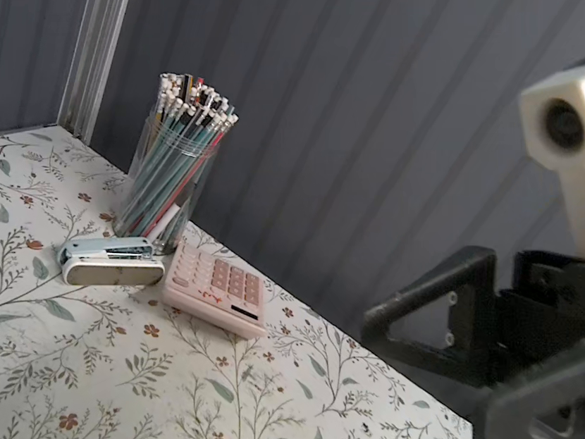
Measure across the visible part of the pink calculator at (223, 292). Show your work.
Real span ≈ 11.5 cm
Edges: (169, 268), (262, 309)
Apparent span = sqrt((262 - 169)^2 + (309 - 268)^2) = 102 px
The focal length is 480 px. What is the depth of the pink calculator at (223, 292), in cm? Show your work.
Depth = focal length * real span / apparent span = 480 * 11.5 / 102 = 54.1 cm
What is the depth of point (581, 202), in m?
0.197
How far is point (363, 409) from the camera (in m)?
0.548
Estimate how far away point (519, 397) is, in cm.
13.9
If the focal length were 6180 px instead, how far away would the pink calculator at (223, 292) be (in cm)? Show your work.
Depth = focal length * real span / apparent span = 6180 * 11.5 / 102 = 696.8 cm
